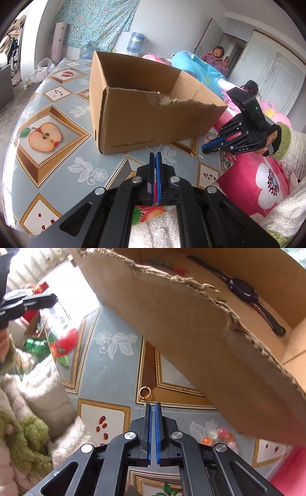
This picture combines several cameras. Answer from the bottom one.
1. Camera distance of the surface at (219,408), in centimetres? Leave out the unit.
11.9
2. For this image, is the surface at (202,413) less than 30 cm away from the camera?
Yep.
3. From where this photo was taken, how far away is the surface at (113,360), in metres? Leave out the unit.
0.159
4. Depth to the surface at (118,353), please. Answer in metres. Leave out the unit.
0.160
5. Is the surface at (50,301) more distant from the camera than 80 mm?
Yep.
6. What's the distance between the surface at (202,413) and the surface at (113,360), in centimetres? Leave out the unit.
11.5
